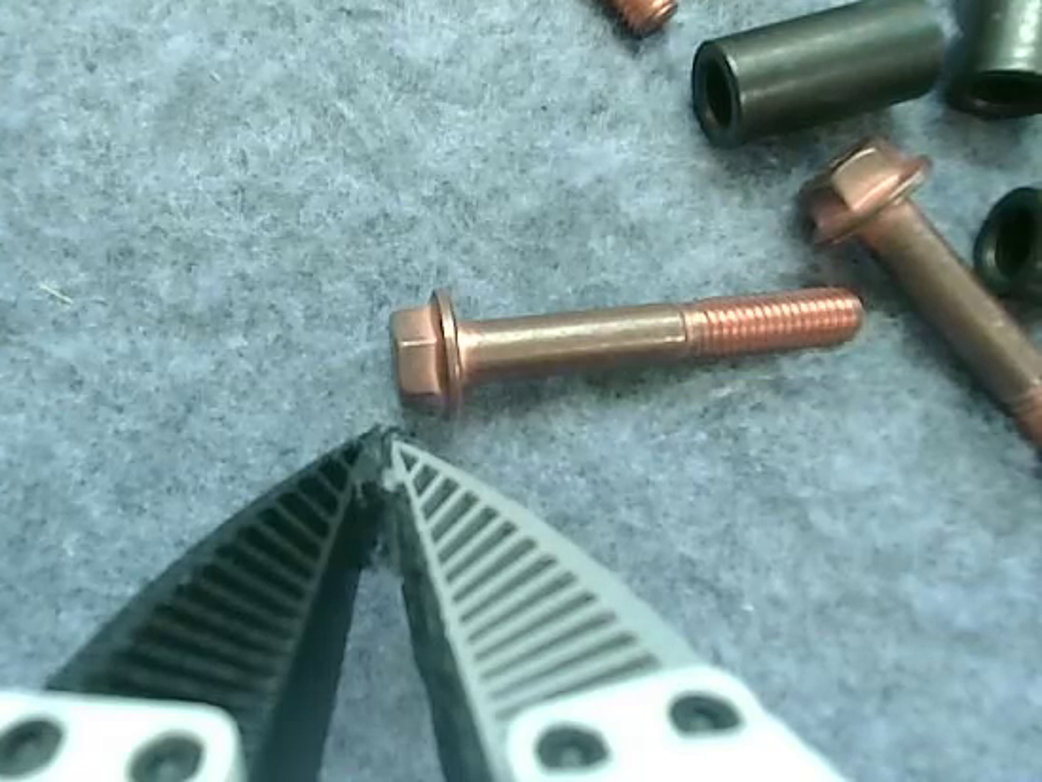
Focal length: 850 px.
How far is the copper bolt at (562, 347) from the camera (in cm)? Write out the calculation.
Real size ≈ 7.1 cm
Edge pixels: (393, 348), (828, 346)
Size in the image = √((828 − 393)² + (348 − 346)²) = 435 px
Distance from the camera = focal length × real size / size in the image = 850 × 7.1 / 435 = 13.9 cm
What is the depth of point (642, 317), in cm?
13.4
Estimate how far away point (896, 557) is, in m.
0.138
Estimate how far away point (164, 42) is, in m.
0.147
